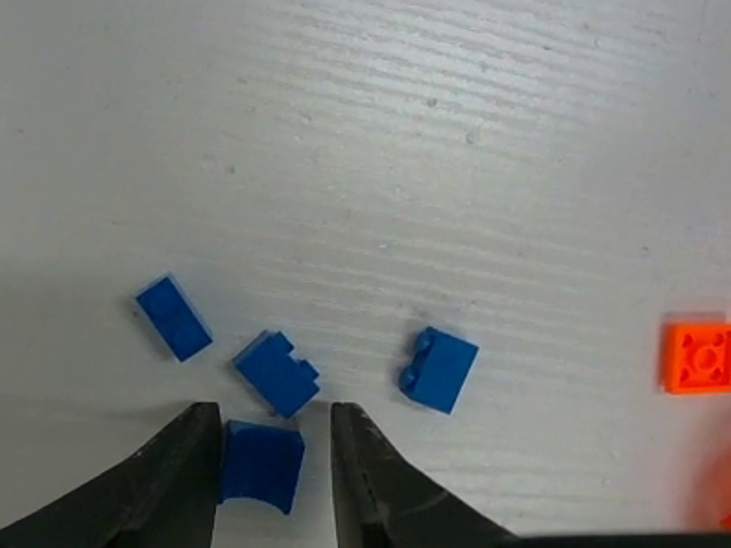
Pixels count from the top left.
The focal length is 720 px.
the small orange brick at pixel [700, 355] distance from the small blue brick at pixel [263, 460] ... 10.1 cm.
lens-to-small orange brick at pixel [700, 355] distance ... 16.8 cm.
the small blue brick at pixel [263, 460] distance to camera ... 14.9 cm.
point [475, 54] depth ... 15.4 cm.
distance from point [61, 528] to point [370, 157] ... 9.7 cm.
